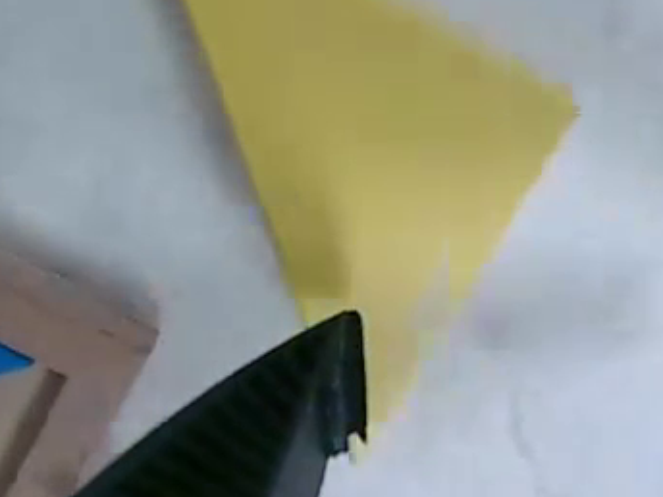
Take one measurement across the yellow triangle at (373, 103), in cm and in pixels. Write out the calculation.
Actual span ≈ 4.2 cm
Endpoints: (241, 154), (504, 54)
Span in pixels = √((504 - 241)² + (154 - 54)²) = 281 px
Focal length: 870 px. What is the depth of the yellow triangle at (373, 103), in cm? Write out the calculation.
Distance from the camera = focal length × actual span / span in pixels = 870 × 4.2 / 281 = 13.0 cm
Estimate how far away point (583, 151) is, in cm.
13.4
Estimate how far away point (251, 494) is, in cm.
9.1
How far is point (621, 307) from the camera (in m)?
0.143
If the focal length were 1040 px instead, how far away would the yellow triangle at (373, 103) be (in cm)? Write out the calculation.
Distance from the camera = focal length × actual span / span in pixels = 1040 × 4.2 / 281 = 15.5 cm
